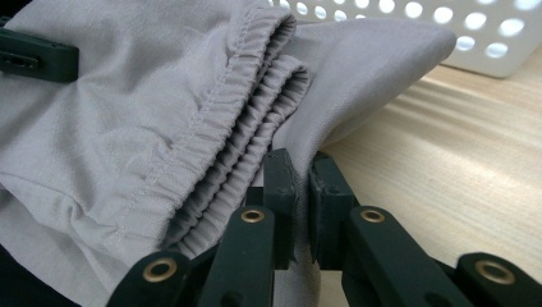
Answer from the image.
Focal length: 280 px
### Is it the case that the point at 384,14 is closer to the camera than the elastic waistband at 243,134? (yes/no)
No

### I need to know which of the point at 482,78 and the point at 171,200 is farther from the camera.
The point at 482,78

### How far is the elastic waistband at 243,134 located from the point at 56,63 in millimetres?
127 millimeters

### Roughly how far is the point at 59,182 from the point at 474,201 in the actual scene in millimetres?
223 millimeters

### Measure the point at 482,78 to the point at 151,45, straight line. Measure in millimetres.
204 millimeters

